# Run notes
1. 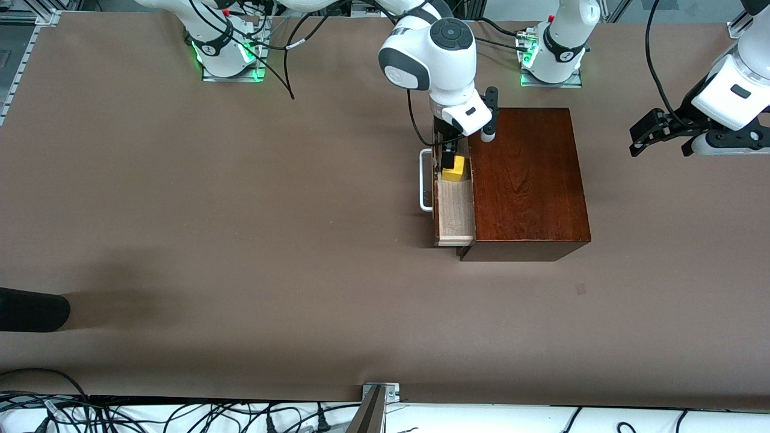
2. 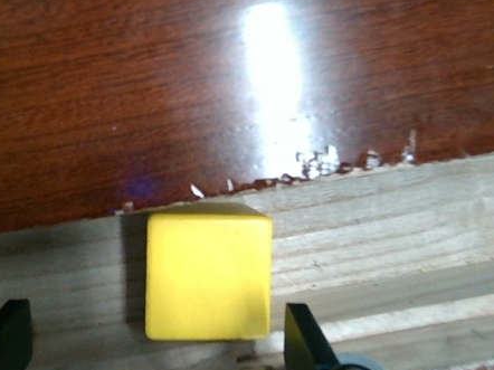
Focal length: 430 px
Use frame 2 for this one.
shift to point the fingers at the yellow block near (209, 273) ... right: 18 millimeters; up: 12 millimeters
